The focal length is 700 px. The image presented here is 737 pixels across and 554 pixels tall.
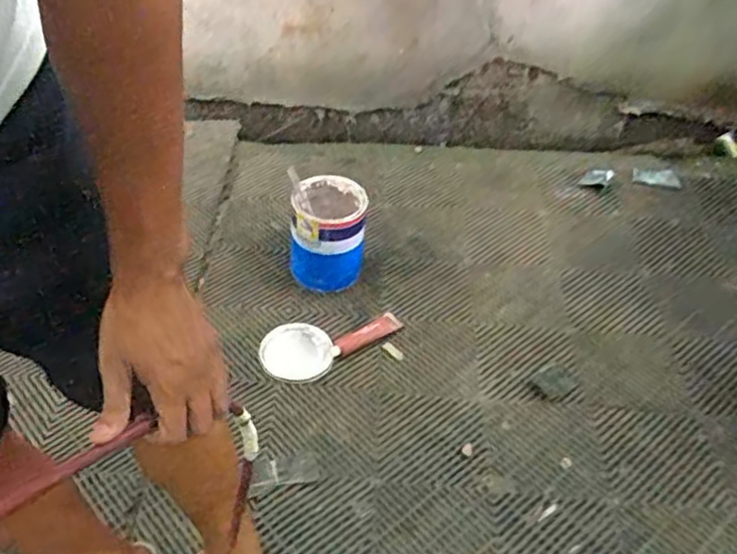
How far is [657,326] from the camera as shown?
173.3cm

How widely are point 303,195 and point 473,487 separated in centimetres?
68.1

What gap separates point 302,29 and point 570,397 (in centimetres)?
125.7

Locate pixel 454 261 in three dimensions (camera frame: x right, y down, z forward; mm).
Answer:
(222, -39, 1871)

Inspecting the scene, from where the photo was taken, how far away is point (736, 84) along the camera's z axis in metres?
2.15

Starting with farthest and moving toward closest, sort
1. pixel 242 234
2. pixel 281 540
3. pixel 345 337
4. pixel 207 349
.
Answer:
pixel 242 234 → pixel 345 337 → pixel 281 540 → pixel 207 349

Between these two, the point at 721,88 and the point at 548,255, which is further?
the point at 721,88

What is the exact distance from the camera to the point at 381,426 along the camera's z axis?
1347 mm

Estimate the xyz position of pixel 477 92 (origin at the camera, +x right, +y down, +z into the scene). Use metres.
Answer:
(0.341, -0.588, 2.297)

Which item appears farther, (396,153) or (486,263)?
(396,153)

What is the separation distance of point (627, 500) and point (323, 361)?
623 mm

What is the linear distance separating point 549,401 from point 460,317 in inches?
10.47

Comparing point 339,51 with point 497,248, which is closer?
point 497,248

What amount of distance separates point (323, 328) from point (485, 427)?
0.39 meters

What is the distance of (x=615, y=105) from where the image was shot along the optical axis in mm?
2531

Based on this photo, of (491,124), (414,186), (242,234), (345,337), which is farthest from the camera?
(491,124)

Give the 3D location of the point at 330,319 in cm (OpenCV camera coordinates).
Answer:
(-8.5, 9.4, 153.9)

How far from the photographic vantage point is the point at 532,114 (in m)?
2.29

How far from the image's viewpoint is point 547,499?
1266 mm

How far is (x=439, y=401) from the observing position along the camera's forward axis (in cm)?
140.0

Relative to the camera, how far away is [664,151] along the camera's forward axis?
226.1cm

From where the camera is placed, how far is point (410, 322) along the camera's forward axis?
1.55m

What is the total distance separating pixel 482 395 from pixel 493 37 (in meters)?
1.30
